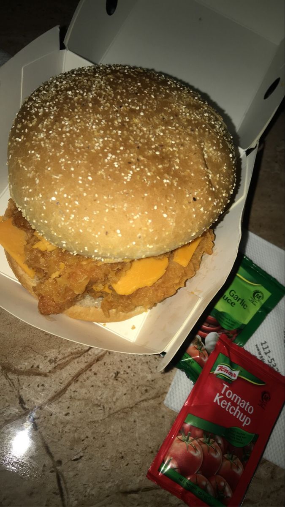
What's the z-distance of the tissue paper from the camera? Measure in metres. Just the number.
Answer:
0.302
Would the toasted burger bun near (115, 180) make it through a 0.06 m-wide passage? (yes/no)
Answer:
no
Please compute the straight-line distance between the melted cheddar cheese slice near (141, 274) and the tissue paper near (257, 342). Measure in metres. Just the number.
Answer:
0.106
